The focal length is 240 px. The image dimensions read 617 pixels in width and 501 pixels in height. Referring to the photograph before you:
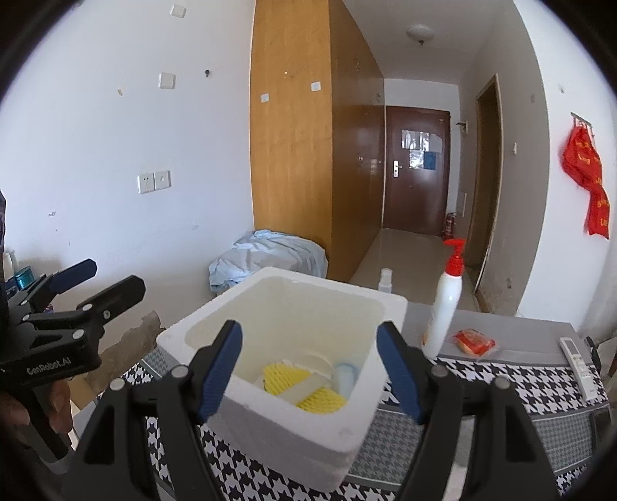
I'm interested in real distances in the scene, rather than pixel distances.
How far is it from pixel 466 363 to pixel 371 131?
2496mm

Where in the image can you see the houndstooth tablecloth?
[538,389]

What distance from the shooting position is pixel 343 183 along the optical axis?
1534 mm

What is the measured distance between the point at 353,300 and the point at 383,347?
14.3 centimetres

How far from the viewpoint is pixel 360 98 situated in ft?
5.476

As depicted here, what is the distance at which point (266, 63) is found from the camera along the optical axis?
3.764 feet

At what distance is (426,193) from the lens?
3260 millimetres

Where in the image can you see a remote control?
(578, 362)

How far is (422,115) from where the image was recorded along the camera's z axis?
2798 millimetres

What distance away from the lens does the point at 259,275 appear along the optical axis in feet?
0.922

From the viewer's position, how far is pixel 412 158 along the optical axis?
10.341 feet

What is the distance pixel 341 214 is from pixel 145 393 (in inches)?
64.17

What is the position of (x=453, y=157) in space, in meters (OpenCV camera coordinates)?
(2.200, -1.602, 2.858)

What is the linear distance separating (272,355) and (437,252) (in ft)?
9.986

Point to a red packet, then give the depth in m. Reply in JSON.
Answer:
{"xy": [474, 340], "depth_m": 0.330}

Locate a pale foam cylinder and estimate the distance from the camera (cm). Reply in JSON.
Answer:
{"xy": [345, 379], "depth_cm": 26.1}

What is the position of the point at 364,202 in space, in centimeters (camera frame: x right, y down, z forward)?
(56.1, -59.7, 227.9)

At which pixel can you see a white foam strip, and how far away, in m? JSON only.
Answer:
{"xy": [309, 387], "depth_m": 0.235}

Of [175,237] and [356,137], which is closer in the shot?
[175,237]

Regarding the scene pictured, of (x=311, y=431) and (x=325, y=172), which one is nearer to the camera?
(x=311, y=431)

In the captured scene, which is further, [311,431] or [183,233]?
[183,233]

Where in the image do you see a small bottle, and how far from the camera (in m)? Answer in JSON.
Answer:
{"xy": [386, 279], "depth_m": 0.367}

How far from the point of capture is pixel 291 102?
4.003 ft
